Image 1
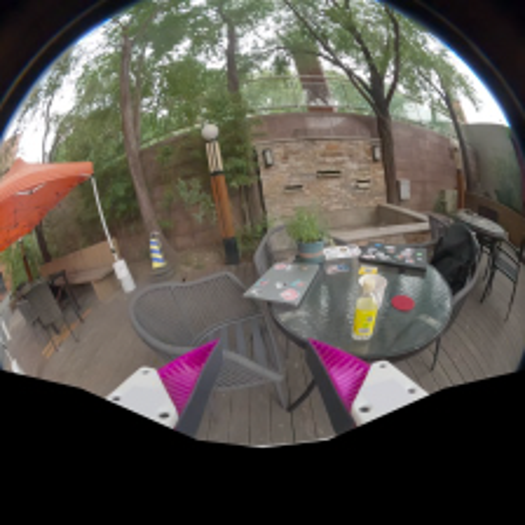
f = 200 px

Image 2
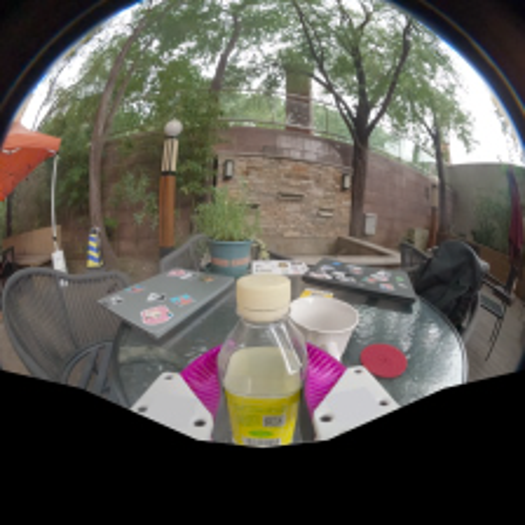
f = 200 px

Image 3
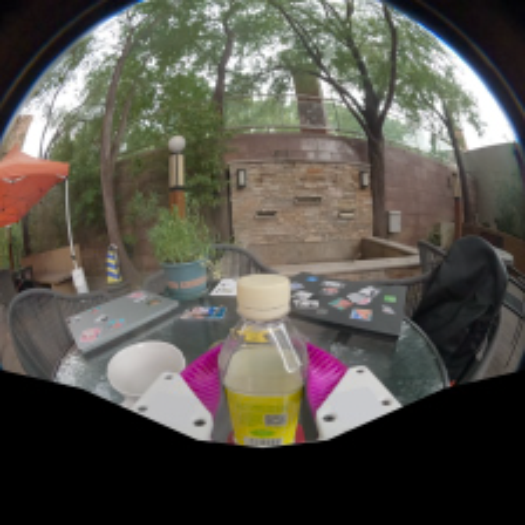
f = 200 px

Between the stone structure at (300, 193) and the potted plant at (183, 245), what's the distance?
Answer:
2.97 m.
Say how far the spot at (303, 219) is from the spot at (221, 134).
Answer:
1.89 m.
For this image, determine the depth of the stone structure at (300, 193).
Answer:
3.22 m.
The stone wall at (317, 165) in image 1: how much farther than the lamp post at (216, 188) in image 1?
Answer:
0.65 m.
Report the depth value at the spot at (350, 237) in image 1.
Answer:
2.15 m.
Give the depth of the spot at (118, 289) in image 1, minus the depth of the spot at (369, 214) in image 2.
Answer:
-0.71 m.
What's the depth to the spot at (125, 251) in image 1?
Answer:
3.36 m.
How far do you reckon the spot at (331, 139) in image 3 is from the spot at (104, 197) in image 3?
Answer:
3.93 m.
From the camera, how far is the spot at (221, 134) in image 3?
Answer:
2.57 m.
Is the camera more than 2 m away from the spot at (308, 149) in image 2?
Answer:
Yes.
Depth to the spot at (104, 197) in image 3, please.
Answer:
2.32 m.
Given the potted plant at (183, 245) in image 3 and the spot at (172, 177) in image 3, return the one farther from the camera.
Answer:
The spot at (172, 177) in image 3.
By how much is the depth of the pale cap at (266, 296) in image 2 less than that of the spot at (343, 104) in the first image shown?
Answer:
2.74 m.
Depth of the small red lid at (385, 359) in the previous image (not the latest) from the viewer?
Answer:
0.25 m.
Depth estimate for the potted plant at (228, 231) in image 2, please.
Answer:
0.63 m.
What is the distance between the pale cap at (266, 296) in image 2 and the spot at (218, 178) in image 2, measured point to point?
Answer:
3.42 m.
